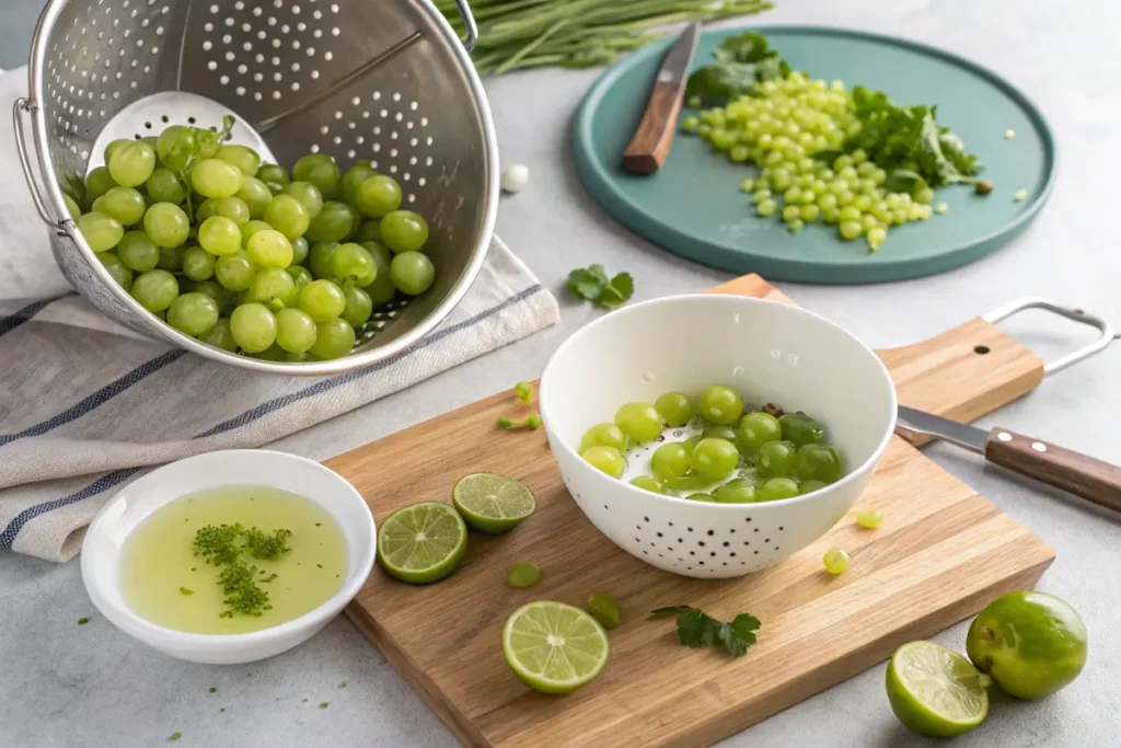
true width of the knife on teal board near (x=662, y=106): 2.1 cm
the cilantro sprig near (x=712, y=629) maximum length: 4.7 cm
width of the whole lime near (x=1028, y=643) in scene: 5.0 cm
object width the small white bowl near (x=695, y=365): 16.4 cm
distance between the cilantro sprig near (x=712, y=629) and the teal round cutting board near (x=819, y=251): 34.0 cm
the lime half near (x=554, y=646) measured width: 4.6 cm
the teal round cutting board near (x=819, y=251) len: 29.7 cm
